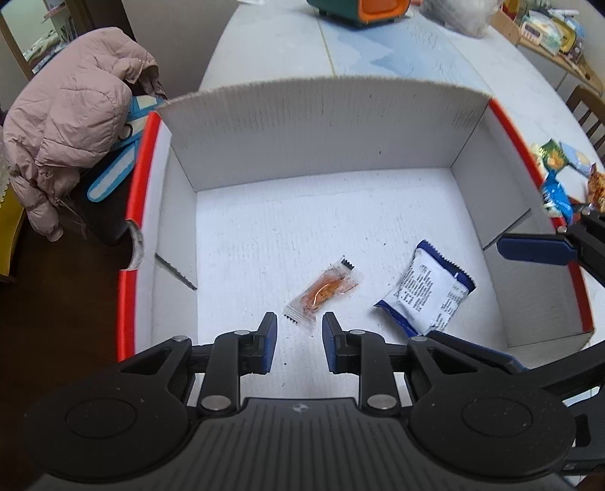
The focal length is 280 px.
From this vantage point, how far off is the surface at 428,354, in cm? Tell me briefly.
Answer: The range from the camera to the surface at 428,354 is 8.1cm.
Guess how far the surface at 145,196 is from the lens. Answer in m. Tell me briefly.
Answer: The estimated depth of the surface at 145,196 from the camera is 0.142m.
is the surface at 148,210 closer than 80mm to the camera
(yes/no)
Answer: no
